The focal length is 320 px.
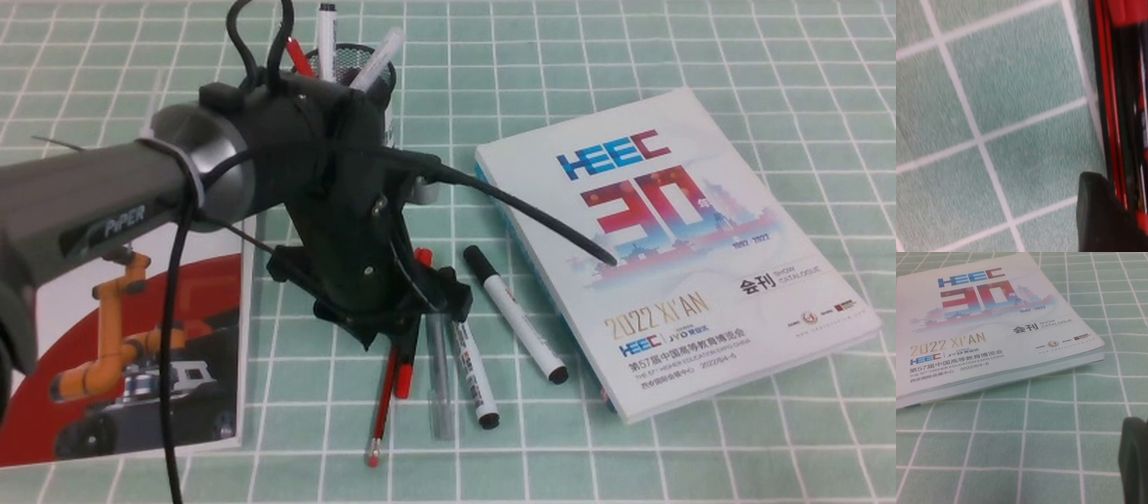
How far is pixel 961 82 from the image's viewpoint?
0.372 ft

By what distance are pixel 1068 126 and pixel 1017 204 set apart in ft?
0.123

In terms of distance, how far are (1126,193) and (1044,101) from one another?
49mm

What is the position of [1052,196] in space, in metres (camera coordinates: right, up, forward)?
(0.013, -0.029, 0.130)

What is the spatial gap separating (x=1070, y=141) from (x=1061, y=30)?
4.2 cm

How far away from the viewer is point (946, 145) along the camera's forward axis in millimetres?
118

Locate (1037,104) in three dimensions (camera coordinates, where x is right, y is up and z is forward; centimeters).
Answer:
(0.6, 0.8, 12.0)

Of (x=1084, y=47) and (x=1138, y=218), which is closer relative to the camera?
(x=1138, y=218)

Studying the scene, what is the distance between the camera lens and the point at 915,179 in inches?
4.72

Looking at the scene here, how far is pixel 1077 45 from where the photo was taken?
117 millimetres

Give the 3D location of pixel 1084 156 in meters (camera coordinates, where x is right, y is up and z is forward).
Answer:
(0.025, -0.012, 0.128)

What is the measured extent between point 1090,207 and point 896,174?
77mm

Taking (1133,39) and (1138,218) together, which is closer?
(1138,218)

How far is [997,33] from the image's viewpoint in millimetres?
111

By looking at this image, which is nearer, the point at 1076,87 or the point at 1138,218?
the point at 1138,218

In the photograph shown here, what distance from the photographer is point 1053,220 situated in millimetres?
132

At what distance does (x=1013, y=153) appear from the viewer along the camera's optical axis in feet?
0.404

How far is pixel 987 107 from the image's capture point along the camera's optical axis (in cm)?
11.7

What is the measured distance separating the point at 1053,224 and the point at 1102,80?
62 mm

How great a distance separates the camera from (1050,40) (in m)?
0.115
